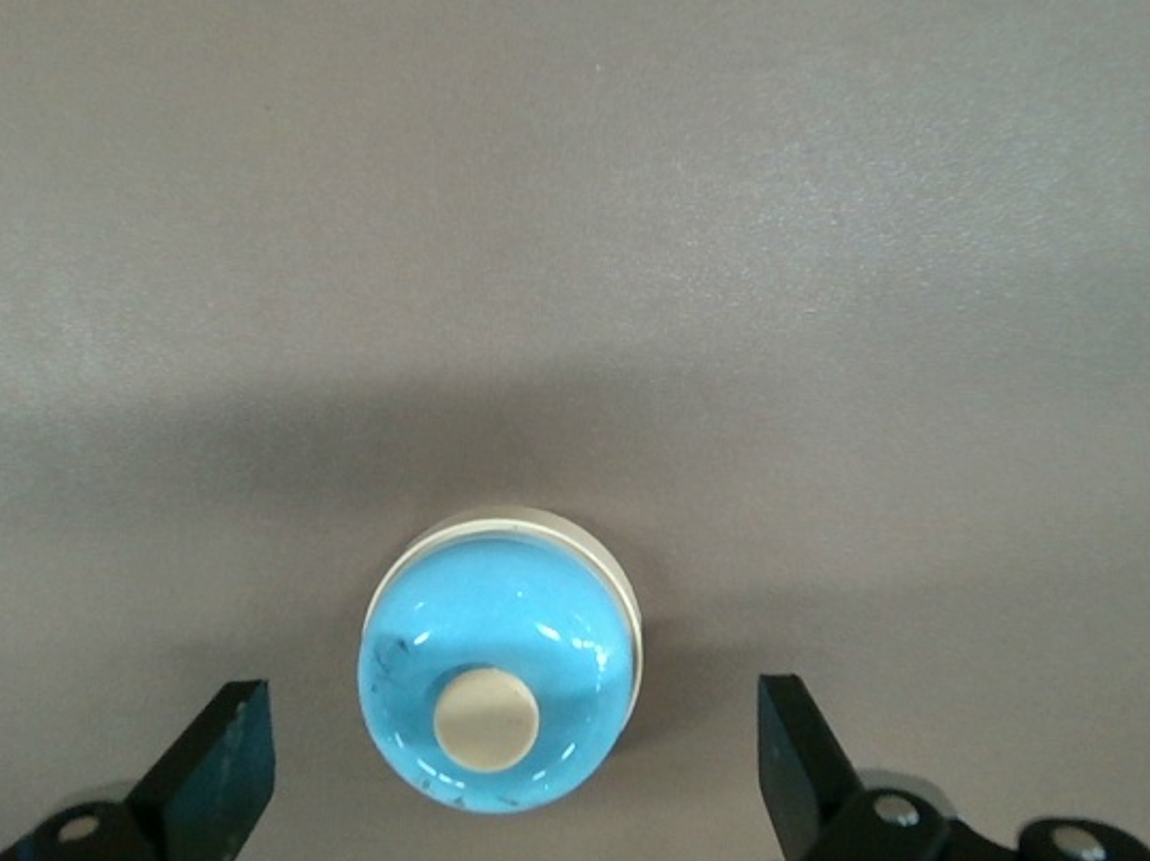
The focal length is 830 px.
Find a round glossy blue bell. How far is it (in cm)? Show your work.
Location: (501, 650)
Edge pixels: (500, 509), (500, 812)
Size in pixels = 812 - 509 = 303 px
Physical size ≈ 6.3 cm
Distance = focal length × physical size / size in pixels = 830 × 6.3 / 303 = 17.3 cm
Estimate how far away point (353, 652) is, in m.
0.200
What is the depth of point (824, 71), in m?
0.187
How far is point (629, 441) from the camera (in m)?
0.194
